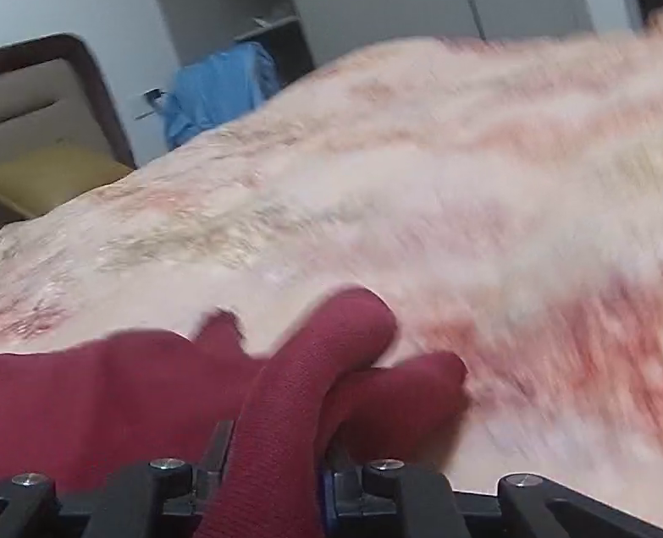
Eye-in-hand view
Along the viewing direction, how far away is the point at x=501, y=251?
around 34.4 centimetres

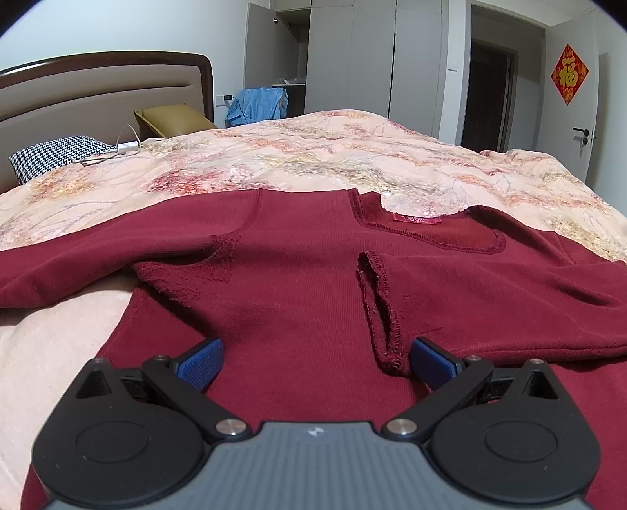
Along the viewing direction, how far away is the point at x=527, y=306?
around 16.7 centimetres

